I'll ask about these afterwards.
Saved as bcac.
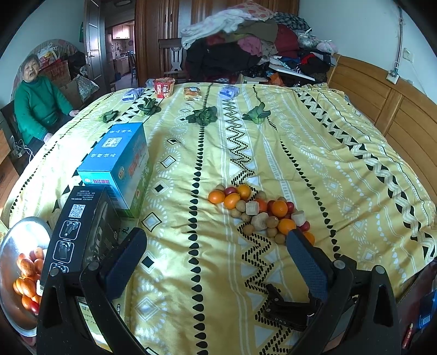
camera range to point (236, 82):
124.6 centimeters
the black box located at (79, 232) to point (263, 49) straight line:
158.6 centimeters
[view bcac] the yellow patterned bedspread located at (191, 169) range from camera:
44.6 centimeters
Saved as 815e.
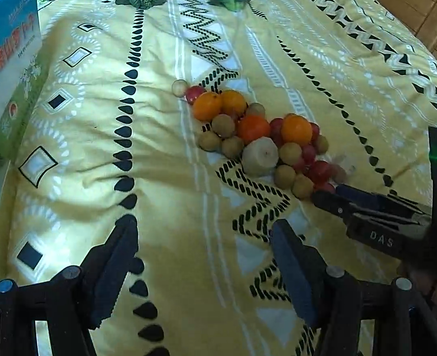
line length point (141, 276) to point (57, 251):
7.0 centimeters
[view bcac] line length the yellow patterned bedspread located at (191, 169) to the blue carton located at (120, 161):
21.5 centimeters
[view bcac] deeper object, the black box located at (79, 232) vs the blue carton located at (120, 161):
The blue carton
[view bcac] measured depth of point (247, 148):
55.8 centimeters
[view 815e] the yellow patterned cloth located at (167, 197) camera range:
20.9 centimeters
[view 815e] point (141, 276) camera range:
17.3 centimeters
